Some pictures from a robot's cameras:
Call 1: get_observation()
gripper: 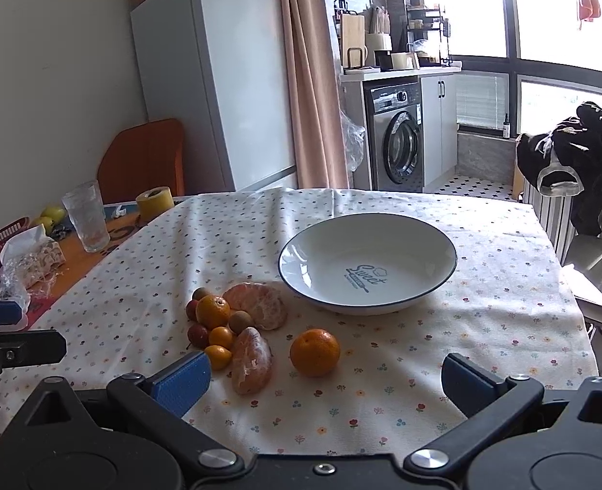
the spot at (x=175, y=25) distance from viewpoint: 108.0 centimeters
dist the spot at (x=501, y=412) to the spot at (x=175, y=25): 140.7 centimeters
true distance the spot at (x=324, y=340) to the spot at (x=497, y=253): 28.1 centimeters
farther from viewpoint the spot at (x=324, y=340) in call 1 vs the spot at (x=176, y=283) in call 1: The spot at (x=176, y=283) in call 1
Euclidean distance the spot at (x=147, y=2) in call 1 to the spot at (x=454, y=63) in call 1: 229.1 centimeters
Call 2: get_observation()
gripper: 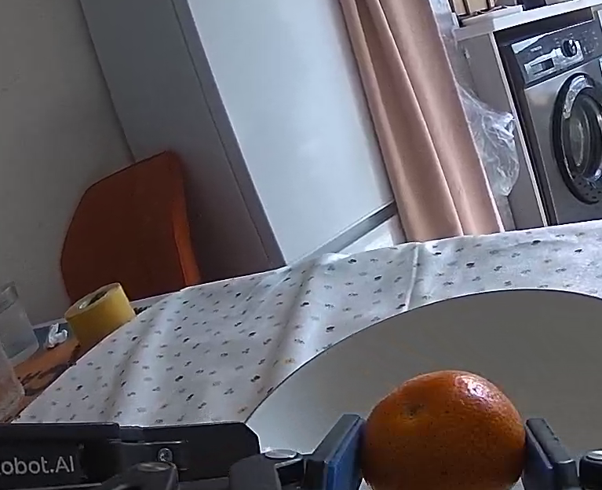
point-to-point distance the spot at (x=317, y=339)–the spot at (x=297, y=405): 13.2 centimeters
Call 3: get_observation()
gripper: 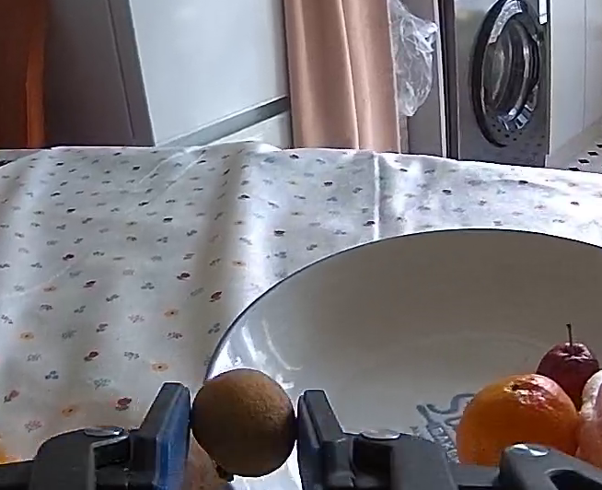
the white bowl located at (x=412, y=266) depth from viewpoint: 32.0 centimeters
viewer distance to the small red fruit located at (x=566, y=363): 25.2 centimeters
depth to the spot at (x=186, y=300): 36.7 centimeters
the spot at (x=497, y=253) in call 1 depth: 43.1 centimeters
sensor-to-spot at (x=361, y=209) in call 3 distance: 45.1 centimeters
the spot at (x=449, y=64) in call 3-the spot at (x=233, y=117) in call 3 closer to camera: The spot at (x=233, y=117) in call 3
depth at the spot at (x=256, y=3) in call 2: 111.8 centimeters
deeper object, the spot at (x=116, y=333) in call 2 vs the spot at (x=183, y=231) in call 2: The spot at (x=183, y=231) in call 2
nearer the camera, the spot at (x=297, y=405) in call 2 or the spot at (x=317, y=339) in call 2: The spot at (x=297, y=405) in call 2
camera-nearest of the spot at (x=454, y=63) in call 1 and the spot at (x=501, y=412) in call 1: The spot at (x=501, y=412) in call 1
